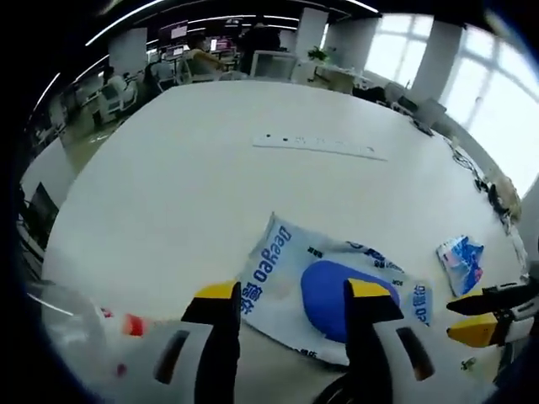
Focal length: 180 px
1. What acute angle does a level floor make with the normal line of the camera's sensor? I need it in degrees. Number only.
50
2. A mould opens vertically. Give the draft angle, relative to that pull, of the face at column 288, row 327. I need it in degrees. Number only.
81
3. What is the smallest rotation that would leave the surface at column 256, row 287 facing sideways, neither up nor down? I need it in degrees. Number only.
61
